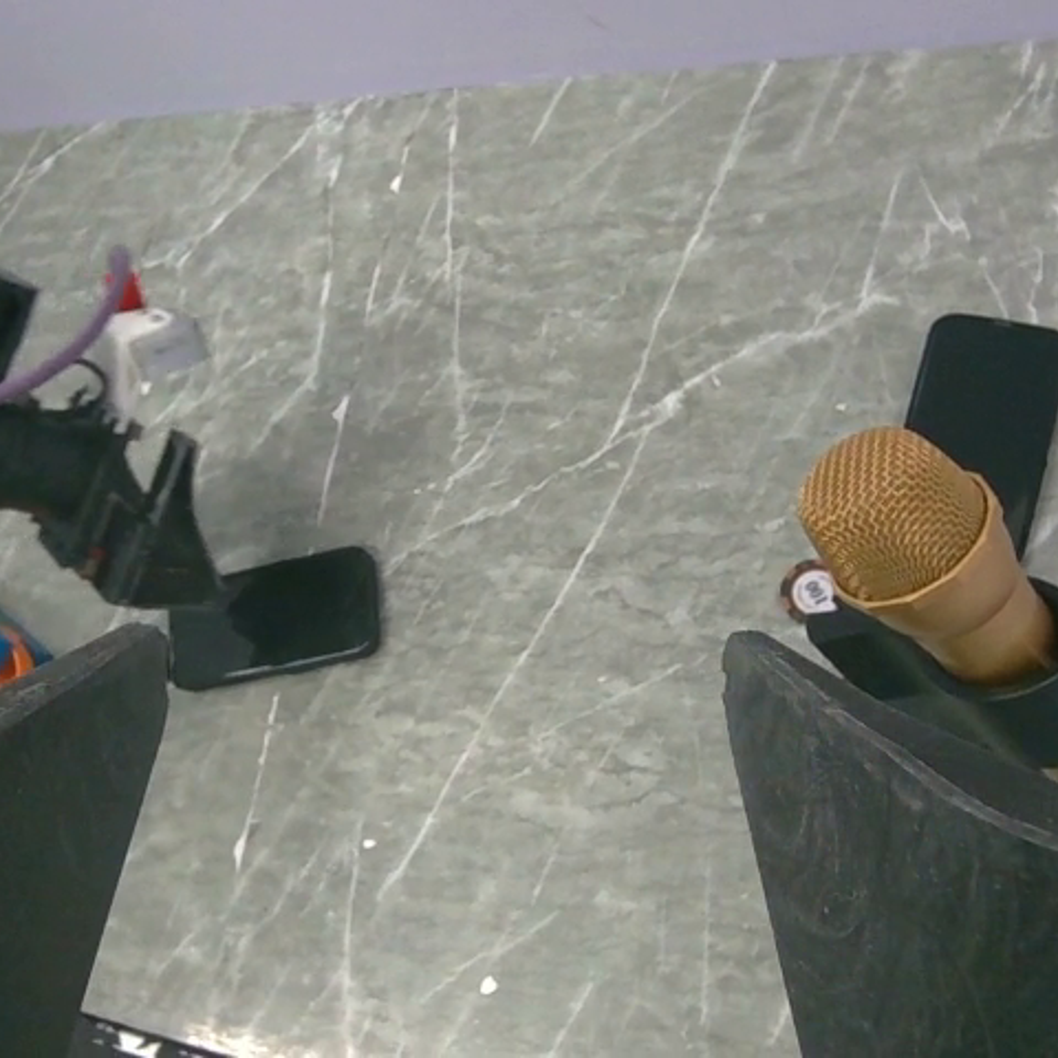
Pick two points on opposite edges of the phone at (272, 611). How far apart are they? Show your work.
Actual size ≈ 7.5 cm
Endpoints: (262, 567), (286, 673)
Size in the image = √((286 - 262)² + (673 - 567)²) = 109 px
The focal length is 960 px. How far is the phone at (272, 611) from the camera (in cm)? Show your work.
Distance from the camera = focal length × actual size / size in the image = 960 × 7.5 / 109 = 66.1 cm
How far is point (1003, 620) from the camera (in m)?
0.264
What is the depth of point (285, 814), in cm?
59.9
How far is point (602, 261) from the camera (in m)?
0.662
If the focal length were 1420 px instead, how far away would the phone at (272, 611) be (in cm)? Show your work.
Distance from the camera = focal length × actual size / size in the image = 1420 × 7.5 / 109 = 97.7 cm
